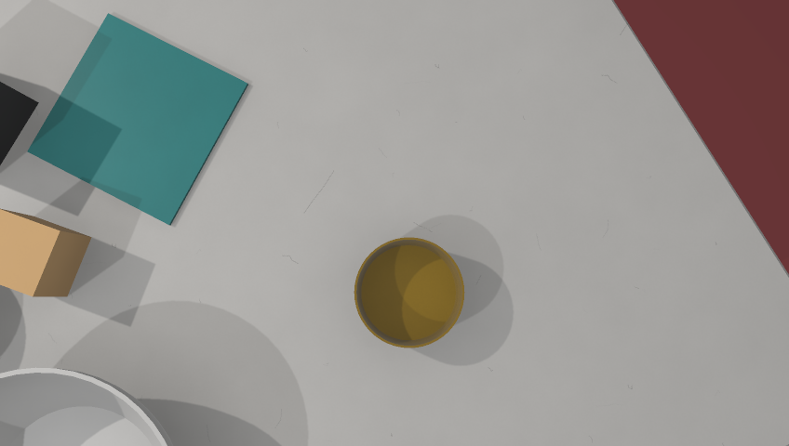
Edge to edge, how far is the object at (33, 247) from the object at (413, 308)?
~135 mm
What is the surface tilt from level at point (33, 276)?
~0°
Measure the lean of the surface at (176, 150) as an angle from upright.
~90°
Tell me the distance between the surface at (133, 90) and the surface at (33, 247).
~93 mm
